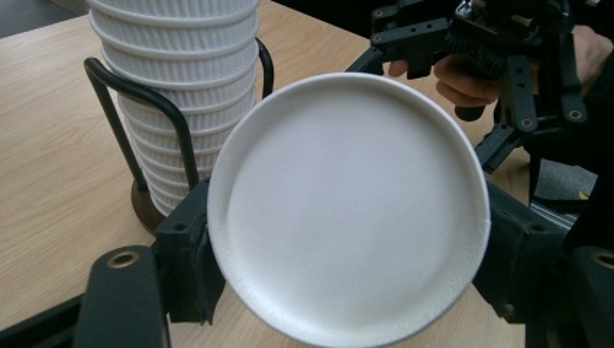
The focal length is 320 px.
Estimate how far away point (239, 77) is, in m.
0.164
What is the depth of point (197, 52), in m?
0.139
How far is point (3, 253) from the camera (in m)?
0.210
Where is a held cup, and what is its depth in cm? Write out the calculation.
Pixel: (348, 202)
Endpoints: (207, 210), (488, 210)
Size in the image = 488 - 207 = 281 px
Physical size ≈ 6.5 cm
Distance = focal length * physical size / size in the image = 320 * 6.5 / 281 = 7.4 cm
